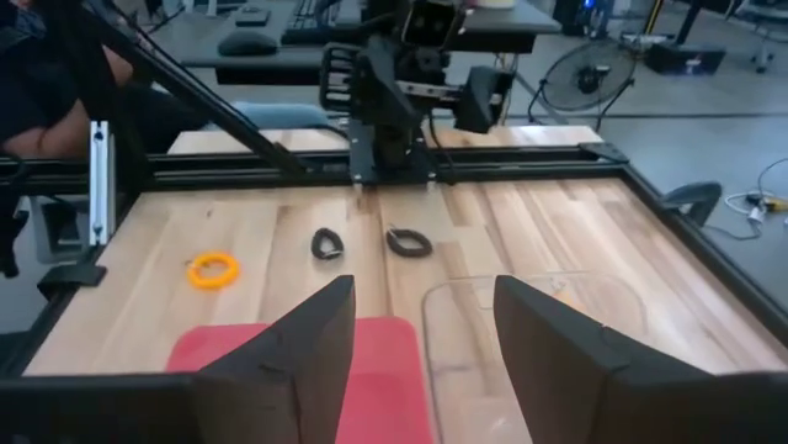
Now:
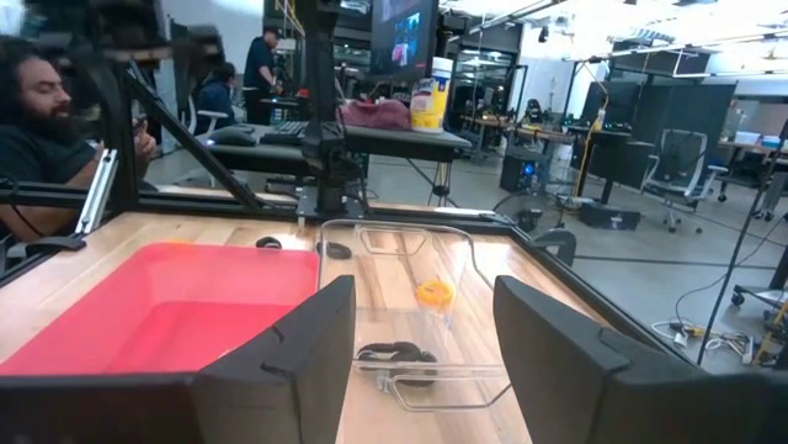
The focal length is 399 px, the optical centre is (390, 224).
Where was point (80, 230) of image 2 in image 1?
[95, 240]
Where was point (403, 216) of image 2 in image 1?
[482, 159]
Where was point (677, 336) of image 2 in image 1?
[754, 210]
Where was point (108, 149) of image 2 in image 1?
[97, 122]
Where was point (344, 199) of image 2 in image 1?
[408, 152]
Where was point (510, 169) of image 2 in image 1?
[566, 4]
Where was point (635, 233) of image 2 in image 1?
[714, 78]
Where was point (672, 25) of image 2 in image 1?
out of view
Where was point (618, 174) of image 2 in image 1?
[709, 3]
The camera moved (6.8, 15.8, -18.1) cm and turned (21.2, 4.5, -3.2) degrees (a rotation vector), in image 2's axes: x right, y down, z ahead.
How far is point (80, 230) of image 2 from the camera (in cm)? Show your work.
Match in image 1: (95, 240)
Lens distortion: small
Corrected for the turn = (95, 240) rotated by (-21.2, -4.5, 3.2) degrees = (10, 383)
Disparity in y = 383 - 230 = 153 px
Pixels from centre = 383 - 224 = 159 px
Depth = (focal length * move down - pixels from centre * move ahead) / disparity = (399 * 15.8 - 159 * (-18.1)) / 153 = (6304.2 - (-2877.9)) / 153 = 9182.1 / 153 = 60.0 cm
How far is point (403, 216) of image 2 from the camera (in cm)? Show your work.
Match in image 1: (482, 159)
Lens distortion: small
Corrected for the turn = (482, 159) rotated by (-21.2, -4.5, 3.2) degrees = (449, 313)
Disparity in y = 313 - 216 = 97 px
Pixels from centre = 313 - 224 = 89 px
Depth = (focal length * move down - pixels from centre * move ahead) / disparity = (399 * 15.8 - 89 * (-18.1)) / 97 = (6304.2 - (-1610.9)) / 97 = 7915.1 / 97 = 81.6 cm
